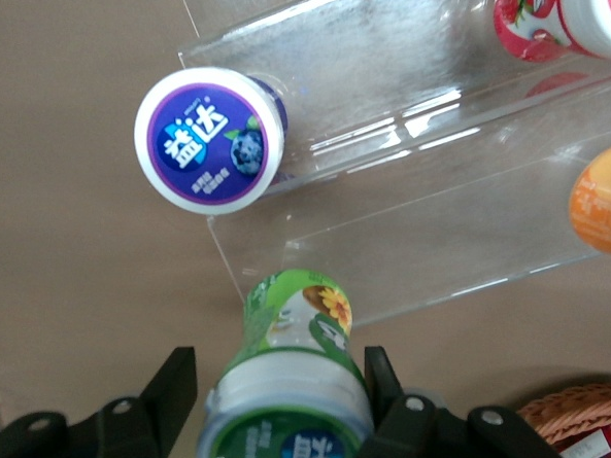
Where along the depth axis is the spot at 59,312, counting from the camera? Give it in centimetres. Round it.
37
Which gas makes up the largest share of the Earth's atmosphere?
Nitrogen makes up the largest share of the Earth's atmosphere.
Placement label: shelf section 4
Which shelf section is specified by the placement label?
Shelf section 4.
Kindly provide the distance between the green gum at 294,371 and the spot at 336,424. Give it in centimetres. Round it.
2
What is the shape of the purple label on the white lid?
It is circular.
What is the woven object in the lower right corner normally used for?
A woven basket of this kind is normally used for holding or carrying items.
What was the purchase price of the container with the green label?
The price cannot be determined from the photo.
